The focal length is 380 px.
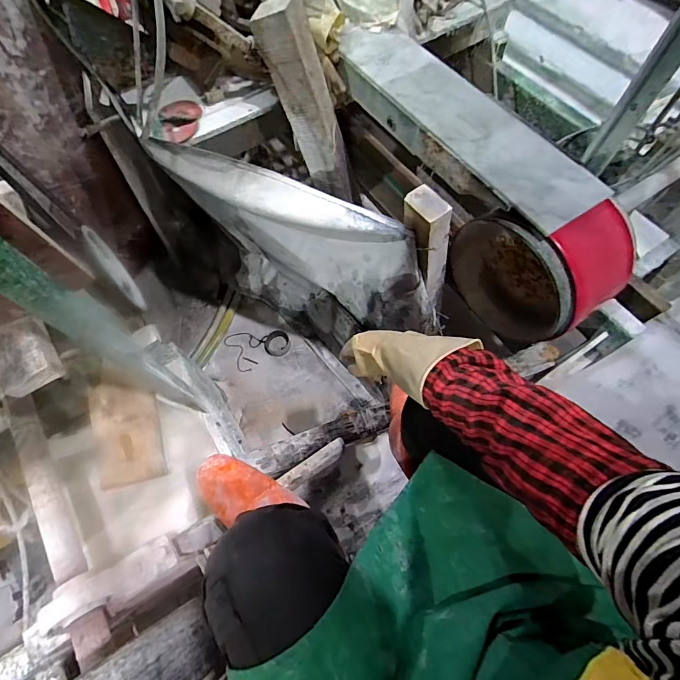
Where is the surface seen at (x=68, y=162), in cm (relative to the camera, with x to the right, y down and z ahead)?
(-74.0, -48.2, 101.9)

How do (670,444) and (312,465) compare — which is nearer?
(312,465)

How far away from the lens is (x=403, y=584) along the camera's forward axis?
42.1 cm

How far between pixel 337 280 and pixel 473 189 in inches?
19.30

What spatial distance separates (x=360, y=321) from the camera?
115.0 cm

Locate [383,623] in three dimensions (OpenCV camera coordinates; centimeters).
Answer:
(4.2, 27.7, 36.7)

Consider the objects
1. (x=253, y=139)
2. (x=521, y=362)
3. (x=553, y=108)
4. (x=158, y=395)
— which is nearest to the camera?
(x=158, y=395)

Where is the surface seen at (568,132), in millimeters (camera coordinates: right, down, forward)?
(660, -601, 1087)

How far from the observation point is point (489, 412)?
0.359 meters

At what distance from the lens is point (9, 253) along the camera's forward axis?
38.0 centimetres

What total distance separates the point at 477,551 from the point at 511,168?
0.572 metres

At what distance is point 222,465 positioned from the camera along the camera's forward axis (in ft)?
2.142

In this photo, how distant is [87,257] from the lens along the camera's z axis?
756mm

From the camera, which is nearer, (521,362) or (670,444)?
(521,362)

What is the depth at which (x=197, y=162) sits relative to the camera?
2.586ft

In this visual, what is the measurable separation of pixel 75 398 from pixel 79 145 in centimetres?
70.4

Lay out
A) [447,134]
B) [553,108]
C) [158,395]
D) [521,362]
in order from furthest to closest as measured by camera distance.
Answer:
[553,108], [521,362], [158,395], [447,134]

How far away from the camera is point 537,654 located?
0.342m

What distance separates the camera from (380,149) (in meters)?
1.114

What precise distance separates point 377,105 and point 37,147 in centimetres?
85.0

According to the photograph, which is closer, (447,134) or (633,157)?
(447,134)

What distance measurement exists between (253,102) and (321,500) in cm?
106.0

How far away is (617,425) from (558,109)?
0.959 metres
